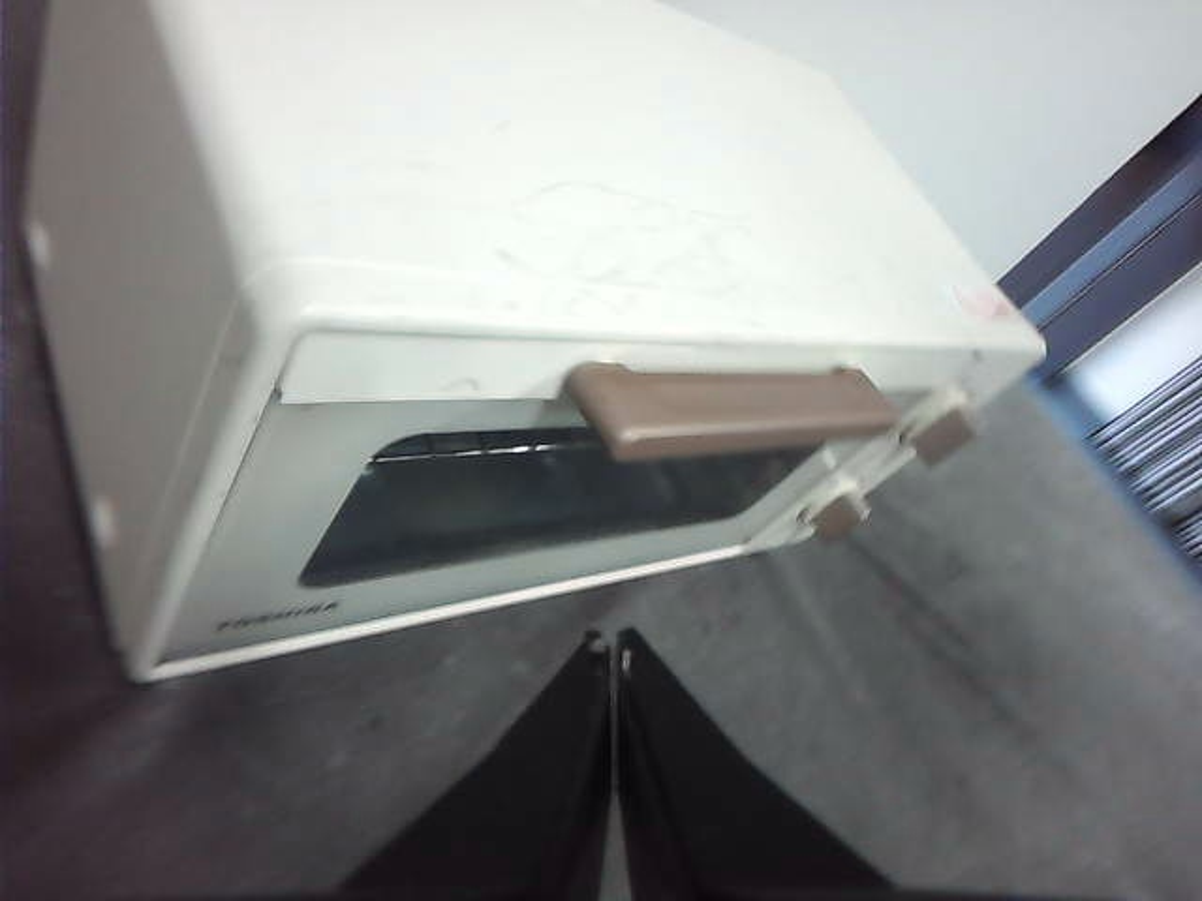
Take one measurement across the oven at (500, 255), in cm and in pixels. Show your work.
True size ≈ 38.8 cm
Opposite edges: (49, 352), (903, 170)
Size in pixels = √((903 - 49)² + (352 - 170)²) = 873 px
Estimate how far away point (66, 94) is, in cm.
28.6
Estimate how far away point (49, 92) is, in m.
0.307
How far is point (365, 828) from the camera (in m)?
0.312
